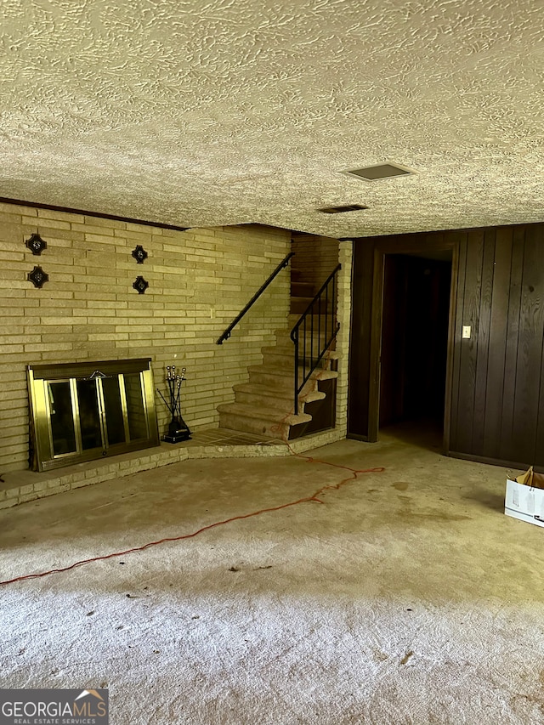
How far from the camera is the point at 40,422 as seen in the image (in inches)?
178

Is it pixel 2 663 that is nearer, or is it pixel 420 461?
pixel 2 663

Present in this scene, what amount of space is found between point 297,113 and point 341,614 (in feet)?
7.55

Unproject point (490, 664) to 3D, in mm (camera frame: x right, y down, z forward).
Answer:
(926, 1281, 2312)

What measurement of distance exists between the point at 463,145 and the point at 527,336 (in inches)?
121

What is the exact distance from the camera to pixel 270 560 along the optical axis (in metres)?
3.24

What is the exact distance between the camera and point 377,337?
6.25 m

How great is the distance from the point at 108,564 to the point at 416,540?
6.36 feet

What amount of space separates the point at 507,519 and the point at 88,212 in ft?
14.0

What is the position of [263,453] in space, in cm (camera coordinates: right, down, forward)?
(-8, 94, 560)

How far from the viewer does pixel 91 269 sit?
5004 millimetres

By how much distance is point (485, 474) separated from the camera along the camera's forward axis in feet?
16.7

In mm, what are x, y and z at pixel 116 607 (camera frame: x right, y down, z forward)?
(-778, 1221, 2717)

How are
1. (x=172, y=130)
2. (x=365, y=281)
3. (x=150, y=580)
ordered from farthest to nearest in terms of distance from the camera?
(x=365, y=281)
(x=150, y=580)
(x=172, y=130)

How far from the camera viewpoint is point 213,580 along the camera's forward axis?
2994mm

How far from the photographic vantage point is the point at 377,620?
2.62m

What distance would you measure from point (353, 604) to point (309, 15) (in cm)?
254

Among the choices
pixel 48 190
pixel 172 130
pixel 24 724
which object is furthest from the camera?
pixel 48 190

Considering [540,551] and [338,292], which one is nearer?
[540,551]

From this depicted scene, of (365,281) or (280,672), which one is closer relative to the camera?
(280,672)

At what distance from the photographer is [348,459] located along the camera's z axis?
5.59 m

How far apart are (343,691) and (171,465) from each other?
3.33 metres

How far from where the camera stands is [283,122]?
2.31m
